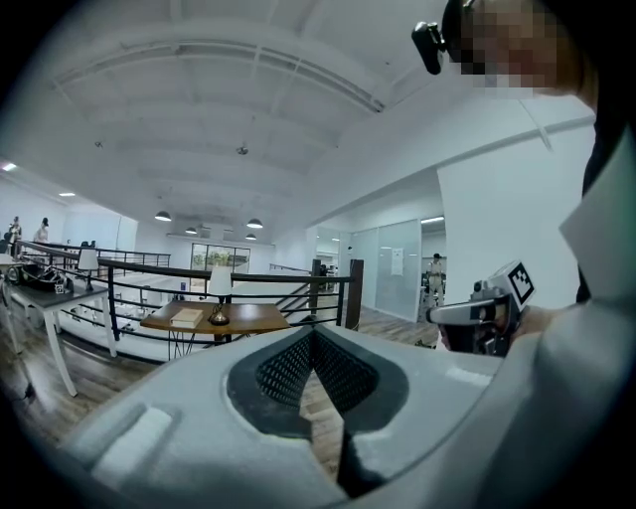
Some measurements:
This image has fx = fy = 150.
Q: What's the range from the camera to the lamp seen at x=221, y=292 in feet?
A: approximately 2.9 feet
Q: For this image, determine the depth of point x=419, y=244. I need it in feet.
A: approximately 10.3 feet
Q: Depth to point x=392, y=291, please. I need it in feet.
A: approximately 12.1 feet
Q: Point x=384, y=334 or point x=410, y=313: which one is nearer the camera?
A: point x=384, y=334
